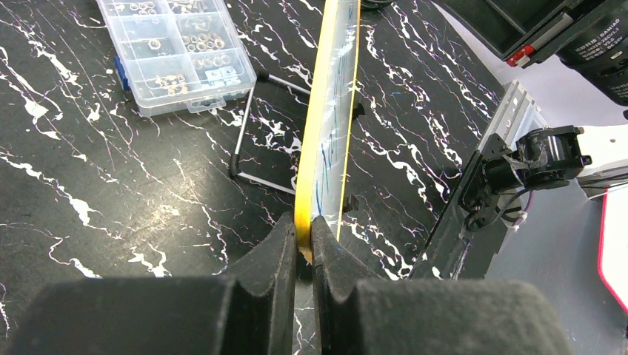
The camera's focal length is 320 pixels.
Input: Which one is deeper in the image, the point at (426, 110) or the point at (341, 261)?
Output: The point at (426, 110).
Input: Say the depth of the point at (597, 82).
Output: 27.9 centimeters.
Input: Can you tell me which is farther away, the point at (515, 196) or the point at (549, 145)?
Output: The point at (515, 196).
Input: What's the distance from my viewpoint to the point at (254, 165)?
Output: 39.3 centimeters.
